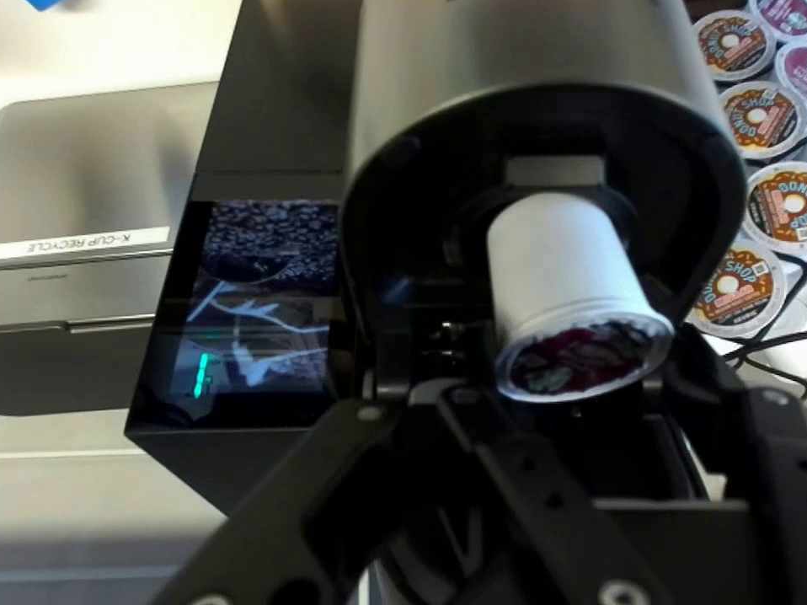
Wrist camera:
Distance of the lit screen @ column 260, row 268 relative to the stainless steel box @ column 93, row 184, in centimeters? 25.0 cm
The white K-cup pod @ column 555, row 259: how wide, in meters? 0.035 m
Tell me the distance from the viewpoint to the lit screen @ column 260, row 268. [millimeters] 260 mm
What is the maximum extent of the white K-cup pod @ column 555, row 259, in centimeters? 5.2 cm
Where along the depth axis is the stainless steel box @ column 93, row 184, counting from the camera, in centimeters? 42.8 cm
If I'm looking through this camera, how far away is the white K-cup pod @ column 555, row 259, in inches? 5.8 in
